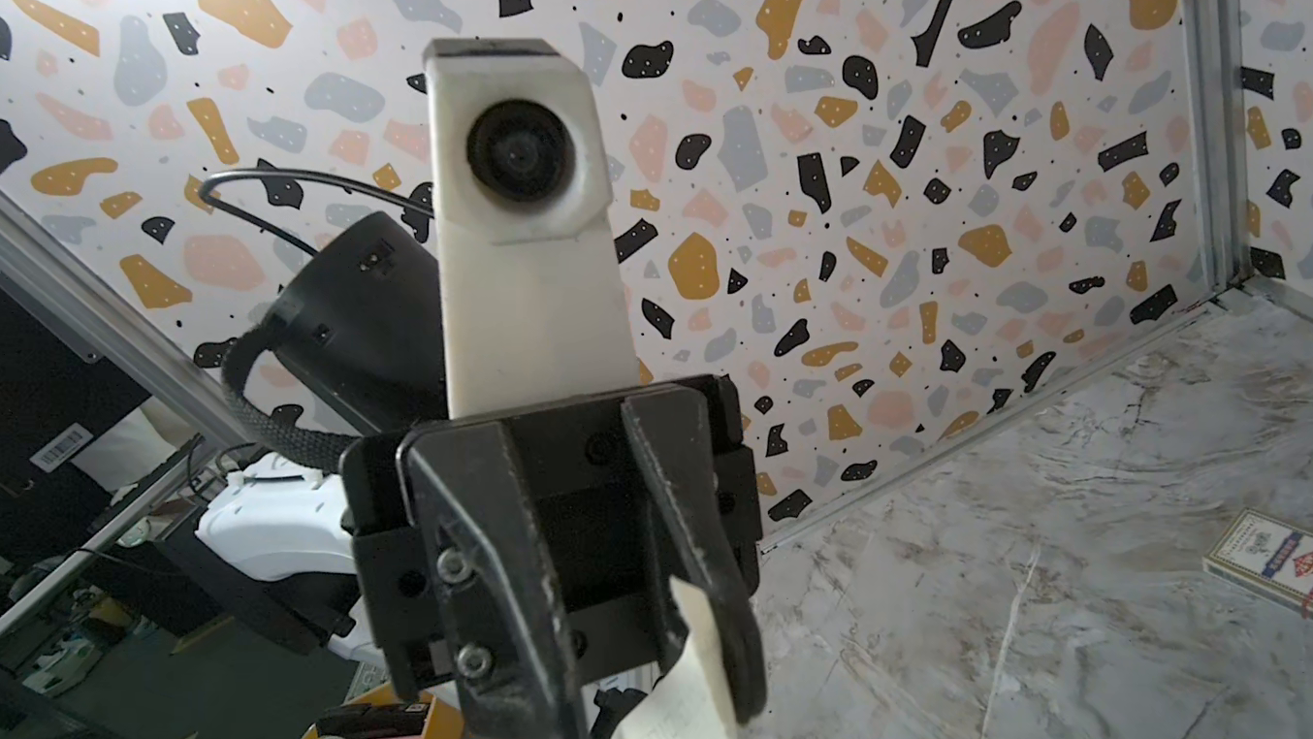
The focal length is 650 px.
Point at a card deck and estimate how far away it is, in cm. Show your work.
Position in the image: (1290, 577)
Opposite edges: (1274, 601), (1306, 532)
Apparent span = sqrt((1306 - 1274)**2 + (601 - 532)**2) = 76 px
Real span ~ 5.9 cm
Depth = focal length * real span / apparent span = 650 * 5.9 / 76 = 50.5 cm
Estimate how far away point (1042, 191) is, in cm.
70.0
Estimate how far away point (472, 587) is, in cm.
14.1
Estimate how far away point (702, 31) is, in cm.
58.3
